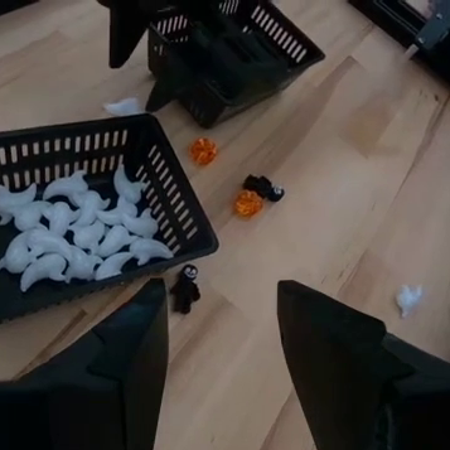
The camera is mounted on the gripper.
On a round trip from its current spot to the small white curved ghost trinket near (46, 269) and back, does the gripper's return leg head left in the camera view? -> no
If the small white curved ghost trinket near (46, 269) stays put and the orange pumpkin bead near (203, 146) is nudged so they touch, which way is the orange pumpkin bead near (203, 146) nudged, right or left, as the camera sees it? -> left
